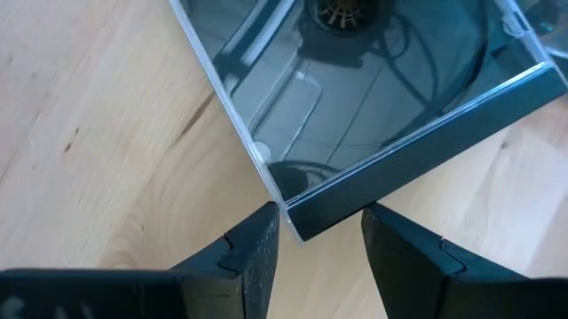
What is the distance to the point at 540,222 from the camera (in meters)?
0.161

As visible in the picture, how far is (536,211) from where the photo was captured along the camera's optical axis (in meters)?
0.160

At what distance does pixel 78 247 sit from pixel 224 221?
0.061 m

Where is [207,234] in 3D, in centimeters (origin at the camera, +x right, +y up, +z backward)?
(-3.5, -3.2, -12.8)

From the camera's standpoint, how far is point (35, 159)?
0.383ft

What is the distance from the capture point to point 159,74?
12.7 centimetres

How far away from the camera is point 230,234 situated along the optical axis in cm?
7.4

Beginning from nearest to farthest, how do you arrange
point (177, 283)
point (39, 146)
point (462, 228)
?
1. point (177, 283)
2. point (39, 146)
3. point (462, 228)

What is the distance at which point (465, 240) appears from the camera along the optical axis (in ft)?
0.497

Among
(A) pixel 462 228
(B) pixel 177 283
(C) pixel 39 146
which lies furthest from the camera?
(A) pixel 462 228

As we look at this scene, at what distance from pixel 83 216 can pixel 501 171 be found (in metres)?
0.208

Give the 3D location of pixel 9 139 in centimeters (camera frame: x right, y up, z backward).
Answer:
(-11.2, 0.9, -11.5)

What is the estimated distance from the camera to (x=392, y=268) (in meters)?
0.078

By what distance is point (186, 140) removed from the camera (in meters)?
0.128

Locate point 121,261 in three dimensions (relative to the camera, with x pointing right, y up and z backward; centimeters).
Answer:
(-7.0, -4.3, -12.1)

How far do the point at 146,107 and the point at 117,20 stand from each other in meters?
0.040

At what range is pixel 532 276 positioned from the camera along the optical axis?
158 mm

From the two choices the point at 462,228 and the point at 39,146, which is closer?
the point at 39,146

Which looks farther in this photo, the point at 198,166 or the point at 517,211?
the point at 517,211

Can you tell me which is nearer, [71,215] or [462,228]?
[71,215]

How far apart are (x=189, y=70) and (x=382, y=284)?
0.379 feet
